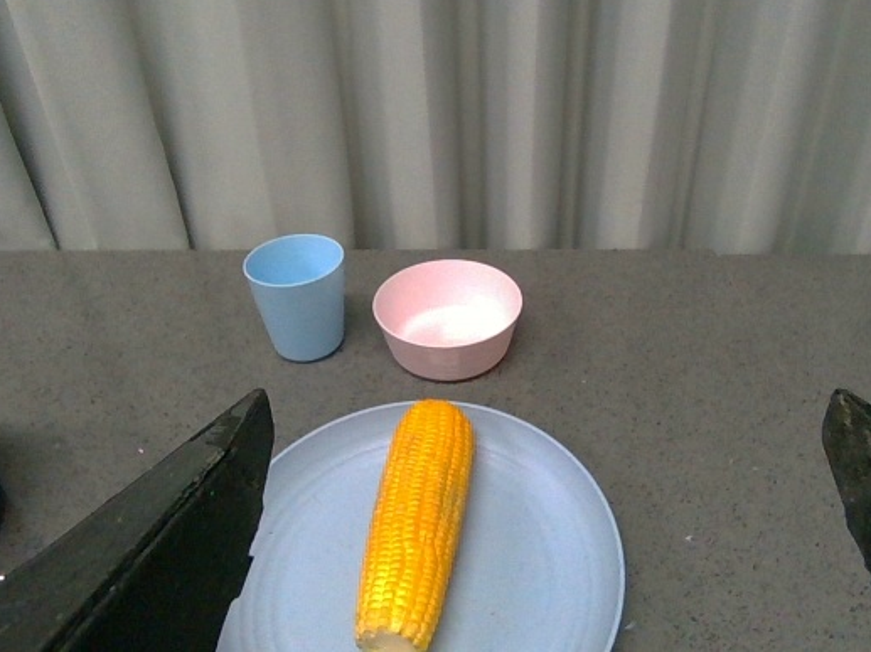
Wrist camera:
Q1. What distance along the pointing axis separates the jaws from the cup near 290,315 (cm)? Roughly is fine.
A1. The cup near 290,315: 35 cm.

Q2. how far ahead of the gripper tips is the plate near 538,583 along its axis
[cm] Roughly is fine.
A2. About 15 cm along the axis.

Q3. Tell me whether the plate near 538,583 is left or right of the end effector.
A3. The plate near 538,583? right.

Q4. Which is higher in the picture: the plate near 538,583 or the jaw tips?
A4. In the picture, the jaw tips appear higher than the plate near 538,583.

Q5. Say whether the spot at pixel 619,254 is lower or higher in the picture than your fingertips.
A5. The spot at pixel 619,254 is higher in the picture.

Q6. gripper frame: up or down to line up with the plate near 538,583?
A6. It's down.

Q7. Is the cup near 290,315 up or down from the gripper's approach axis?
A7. The gripper should go down.

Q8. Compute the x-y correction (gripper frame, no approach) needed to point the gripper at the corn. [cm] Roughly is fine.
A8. Jog 4 cm left and 23 cm down.

